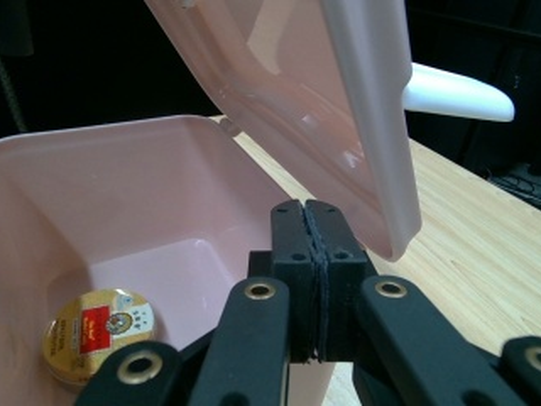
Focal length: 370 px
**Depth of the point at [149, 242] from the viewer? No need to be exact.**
0.34 meters

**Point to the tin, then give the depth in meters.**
[97, 332], 0.24 meters

